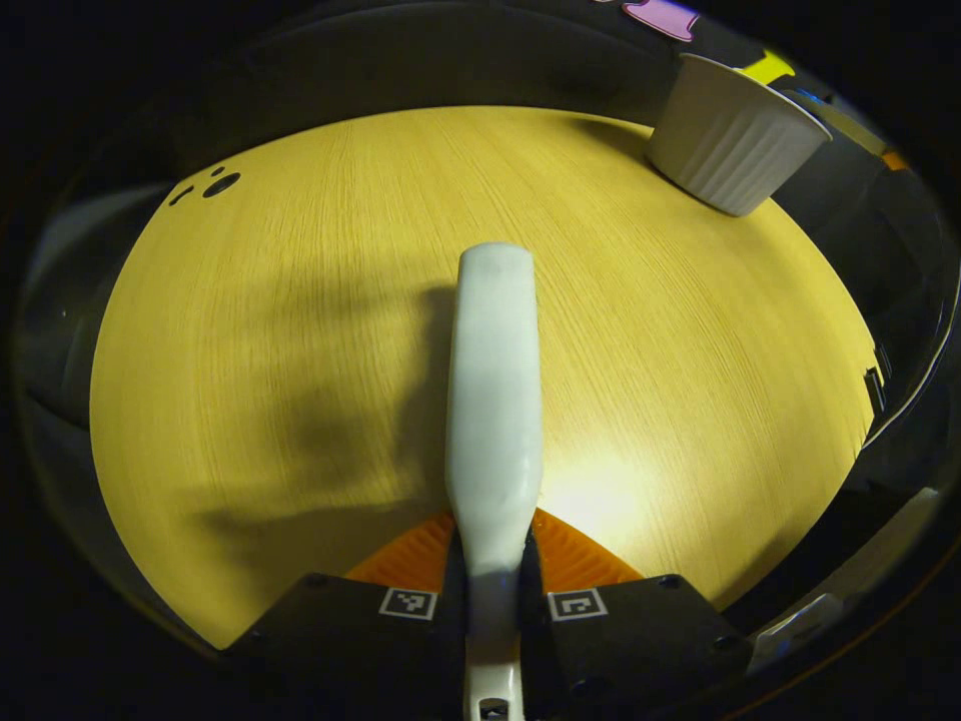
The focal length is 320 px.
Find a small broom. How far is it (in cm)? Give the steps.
Pixel: (494, 392)
Edge pixels: (446, 482), (541, 482)
Span in the image = 541 − 446 = 95 px
Real span ≈ 3.3 cm
Distance from the camera = focal length × real span ÷ span in the image = 320 × 3.3 ÷ 95 = 11.1 cm
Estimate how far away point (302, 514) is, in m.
0.137
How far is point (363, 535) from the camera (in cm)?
13.7
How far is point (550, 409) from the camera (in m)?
0.172
